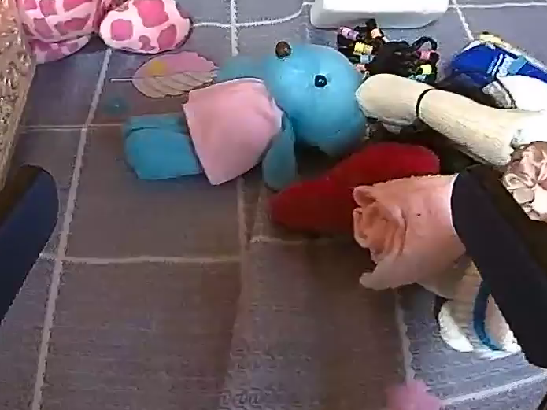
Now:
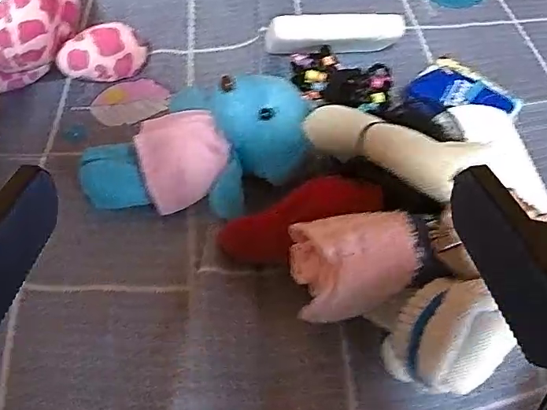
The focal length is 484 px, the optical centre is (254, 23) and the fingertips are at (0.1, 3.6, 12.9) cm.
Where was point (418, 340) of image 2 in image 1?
[484, 302]
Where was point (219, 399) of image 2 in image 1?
[276, 371]
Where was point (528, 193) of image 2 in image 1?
out of view
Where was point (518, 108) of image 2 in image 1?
out of view
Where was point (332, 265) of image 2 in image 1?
[399, 227]
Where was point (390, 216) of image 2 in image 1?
[450, 179]
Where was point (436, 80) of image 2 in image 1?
[480, 54]
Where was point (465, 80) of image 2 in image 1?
[508, 55]
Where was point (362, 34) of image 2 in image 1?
[408, 8]
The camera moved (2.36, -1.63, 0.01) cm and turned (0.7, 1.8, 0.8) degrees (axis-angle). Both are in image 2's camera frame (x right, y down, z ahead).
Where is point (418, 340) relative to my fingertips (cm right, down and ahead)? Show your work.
Match in image 1: (484, 302)
Lens distortion: too large to triangulate
Depth ≈ 15.5 cm
Right of the camera ≈ 6.5 cm
Down from the camera ≈ 12.6 cm
From the fingertips = (right, down, depth) − fingertips = (6.5, 12.6, 15.5) − (0.1, 3.6, 12.9) = (6.4, 9.0, 2.6) cm
Between the fingers? no
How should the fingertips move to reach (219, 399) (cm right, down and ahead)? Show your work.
Match in image 1: (276, 371)
Lens distortion: too large to triangulate
Depth ≈ 18.4 cm
Right of the camera ≈ -1.7 cm
Down from the camera ≈ 18.4 cm
From the fingertips = (right, down, depth) − fingertips = (-1.7, 18.4, 18.4) − (0.1, 3.6, 12.9) = (-1.8, 14.8, 5.5) cm
Between the fingers? no
